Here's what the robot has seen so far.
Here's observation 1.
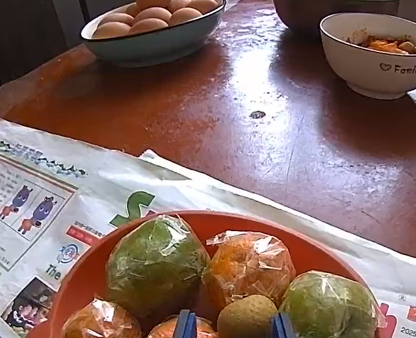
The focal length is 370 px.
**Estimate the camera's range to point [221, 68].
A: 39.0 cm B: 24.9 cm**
A

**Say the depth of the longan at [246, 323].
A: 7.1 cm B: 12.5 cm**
B

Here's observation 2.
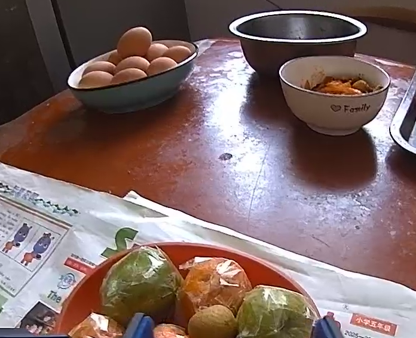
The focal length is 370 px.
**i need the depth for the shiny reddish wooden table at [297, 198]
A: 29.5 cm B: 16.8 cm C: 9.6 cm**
A

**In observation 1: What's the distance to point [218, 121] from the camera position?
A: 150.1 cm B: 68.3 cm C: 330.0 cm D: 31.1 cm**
D

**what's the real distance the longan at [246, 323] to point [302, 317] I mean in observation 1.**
2.1 cm

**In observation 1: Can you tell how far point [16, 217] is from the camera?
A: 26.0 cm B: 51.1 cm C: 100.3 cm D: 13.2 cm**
A

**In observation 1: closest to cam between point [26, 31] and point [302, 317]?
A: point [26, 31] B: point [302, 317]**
B

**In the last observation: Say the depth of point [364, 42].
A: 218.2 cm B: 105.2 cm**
B

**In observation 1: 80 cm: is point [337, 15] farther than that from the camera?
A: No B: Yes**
A

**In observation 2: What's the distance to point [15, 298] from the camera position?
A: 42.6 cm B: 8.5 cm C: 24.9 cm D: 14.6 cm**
C

